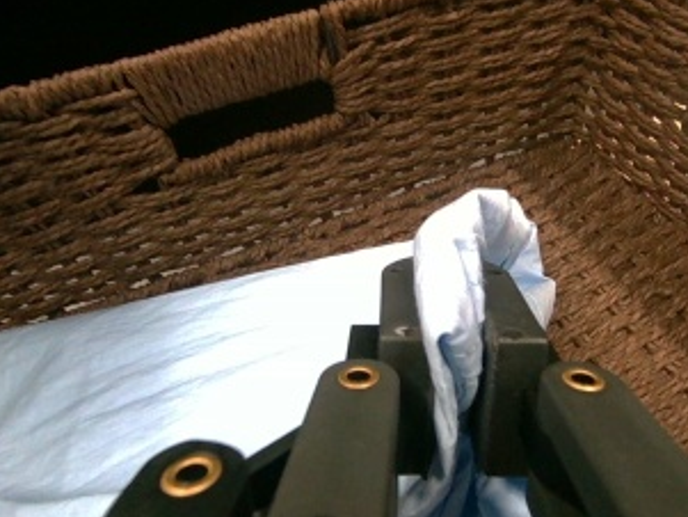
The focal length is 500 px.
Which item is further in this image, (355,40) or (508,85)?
(508,85)

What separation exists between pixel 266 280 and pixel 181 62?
0.362 ft

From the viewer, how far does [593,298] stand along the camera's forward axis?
0.755 feet

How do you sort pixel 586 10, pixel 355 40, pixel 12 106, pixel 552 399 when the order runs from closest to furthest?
pixel 552 399
pixel 12 106
pixel 355 40
pixel 586 10

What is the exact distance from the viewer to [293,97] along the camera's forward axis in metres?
0.242

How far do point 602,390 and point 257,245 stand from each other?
0.233 metres

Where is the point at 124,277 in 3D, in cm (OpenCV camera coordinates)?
(-11.3, 1.0, 26.8)

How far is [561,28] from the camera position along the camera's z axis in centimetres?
24.6

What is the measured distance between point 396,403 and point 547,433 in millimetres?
22

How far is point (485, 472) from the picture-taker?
78 millimetres

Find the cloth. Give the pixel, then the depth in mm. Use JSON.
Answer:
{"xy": [462, 271], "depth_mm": 86}

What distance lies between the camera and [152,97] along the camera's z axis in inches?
8.15

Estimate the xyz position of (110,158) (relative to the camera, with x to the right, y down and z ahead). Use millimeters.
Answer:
(-98, -42, 220)

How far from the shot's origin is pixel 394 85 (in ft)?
0.797

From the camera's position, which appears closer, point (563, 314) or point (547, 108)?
point (563, 314)

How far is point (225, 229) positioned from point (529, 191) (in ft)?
0.568

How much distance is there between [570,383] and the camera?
67mm

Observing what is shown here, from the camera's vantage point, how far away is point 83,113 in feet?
0.673
